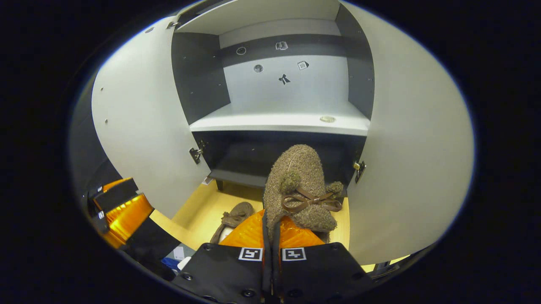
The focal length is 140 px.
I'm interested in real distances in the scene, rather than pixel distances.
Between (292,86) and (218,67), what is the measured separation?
32.3cm

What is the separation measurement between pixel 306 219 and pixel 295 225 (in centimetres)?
1.2

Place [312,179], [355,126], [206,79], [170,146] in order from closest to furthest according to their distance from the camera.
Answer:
[312,179]
[355,126]
[170,146]
[206,79]

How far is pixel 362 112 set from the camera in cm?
27.5

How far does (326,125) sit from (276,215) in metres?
0.21

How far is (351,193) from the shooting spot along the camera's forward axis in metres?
0.28

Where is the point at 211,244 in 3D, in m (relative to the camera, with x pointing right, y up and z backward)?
(-0.039, -0.066, -0.062)

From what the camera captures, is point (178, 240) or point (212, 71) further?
point (212, 71)

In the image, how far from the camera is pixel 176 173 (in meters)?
0.31

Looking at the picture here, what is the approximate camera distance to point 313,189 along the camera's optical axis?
12.6 centimetres

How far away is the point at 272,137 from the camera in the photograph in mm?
558

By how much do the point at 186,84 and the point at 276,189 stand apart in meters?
0.43

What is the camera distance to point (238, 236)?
0.09 meters

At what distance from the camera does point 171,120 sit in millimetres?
279

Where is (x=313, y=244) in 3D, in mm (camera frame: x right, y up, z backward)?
(30, -73, -74)

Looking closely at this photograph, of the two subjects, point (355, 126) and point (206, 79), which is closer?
point (355, 126)

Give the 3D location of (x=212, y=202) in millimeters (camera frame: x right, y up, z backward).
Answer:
(-222, -204, -450)

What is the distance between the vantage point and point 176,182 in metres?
0.31

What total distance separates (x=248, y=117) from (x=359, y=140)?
0.926 feet

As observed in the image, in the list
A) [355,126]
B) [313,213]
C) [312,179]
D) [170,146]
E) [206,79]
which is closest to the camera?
[313,213]

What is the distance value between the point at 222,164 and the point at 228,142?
12.5 centimetres

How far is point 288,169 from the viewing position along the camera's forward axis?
0.13 m
